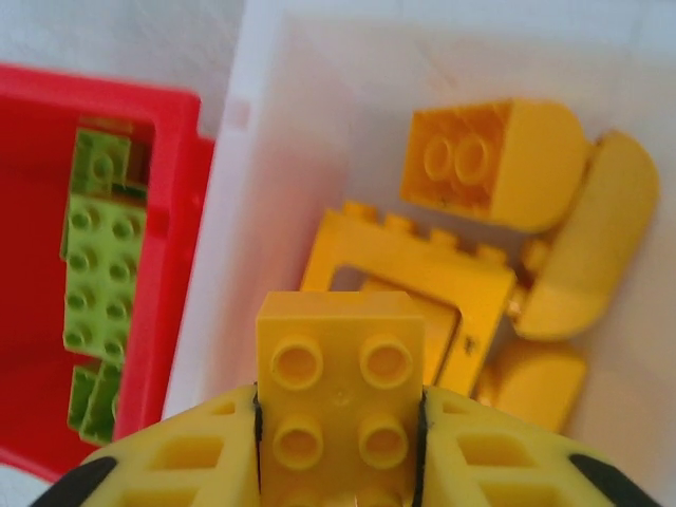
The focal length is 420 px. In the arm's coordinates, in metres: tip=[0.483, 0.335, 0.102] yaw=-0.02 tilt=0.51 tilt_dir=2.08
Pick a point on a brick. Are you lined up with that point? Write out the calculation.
Brick: at (340, 391)
Going straight down, the gripper lands at: (339, 411)
Gap right in the image: about 0.004 m
Gap up in the image: about 0.010 m
Image right, in the arm's axes = (cos(yaw), sin(yaw)) = (cos(-0.02), sin(-0.02)) = (1.000, -0.020)
Image up, in the arm's axes = (-sin(yaw), cos(yaw)) = (0.020, 1.000)
Move = gap right * image right + gap up * image up = 0.004 * (1.000, -0.020) + 0.010 * (0.020, 1.000) = (0.004, 0.010) m
New position = tip + move = (0.483, 0.335) + (0.004, 0.010) = (0.487, 0.345) m
Distance to move = sqrt(0.004^2 + 0.010^2) = 0.011 m
Lined up (within 0.02 m)? 0.011 < 0.02, so yes
